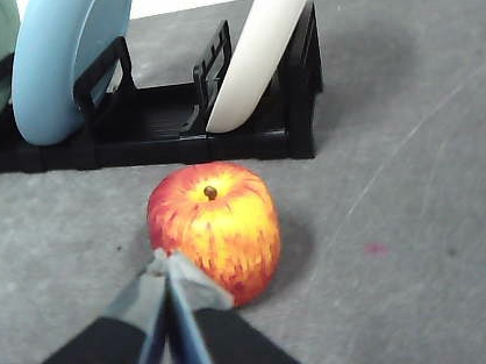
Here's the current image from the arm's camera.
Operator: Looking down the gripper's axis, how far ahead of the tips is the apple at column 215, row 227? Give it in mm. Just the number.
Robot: 105
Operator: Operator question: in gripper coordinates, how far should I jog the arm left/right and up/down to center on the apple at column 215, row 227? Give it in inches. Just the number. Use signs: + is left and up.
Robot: (-0.9, -1.7)
